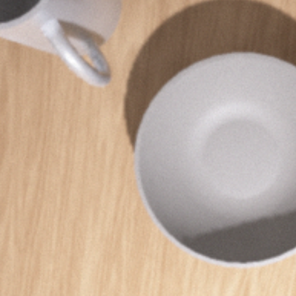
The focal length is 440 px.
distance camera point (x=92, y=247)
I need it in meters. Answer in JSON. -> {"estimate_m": 0.37}
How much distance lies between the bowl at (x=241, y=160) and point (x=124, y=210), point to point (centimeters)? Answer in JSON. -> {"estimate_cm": 10}
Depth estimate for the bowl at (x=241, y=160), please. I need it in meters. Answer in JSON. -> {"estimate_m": 0.33}
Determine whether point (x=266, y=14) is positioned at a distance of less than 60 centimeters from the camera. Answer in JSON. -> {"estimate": true}
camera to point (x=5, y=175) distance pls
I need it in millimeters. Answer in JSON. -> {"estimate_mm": 378}
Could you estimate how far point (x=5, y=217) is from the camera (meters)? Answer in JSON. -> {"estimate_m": 0.38}
